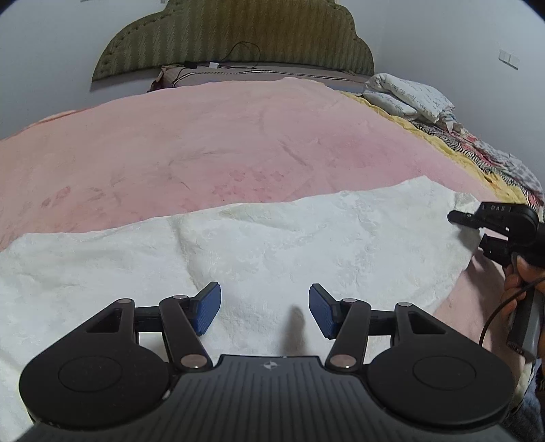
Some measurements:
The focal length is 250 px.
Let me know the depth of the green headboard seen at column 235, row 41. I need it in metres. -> roughly 1.134 metres
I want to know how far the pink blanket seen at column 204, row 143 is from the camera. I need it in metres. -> roughly 0.350 metres
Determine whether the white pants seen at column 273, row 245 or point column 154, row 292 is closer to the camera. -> point column 154, row 292
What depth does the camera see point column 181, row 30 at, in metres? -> roughly 0.943 metres
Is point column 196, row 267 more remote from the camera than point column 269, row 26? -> no
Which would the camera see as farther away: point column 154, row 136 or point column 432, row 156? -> point column 432, row 156
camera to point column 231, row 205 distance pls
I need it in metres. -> roughly 0.246 metres
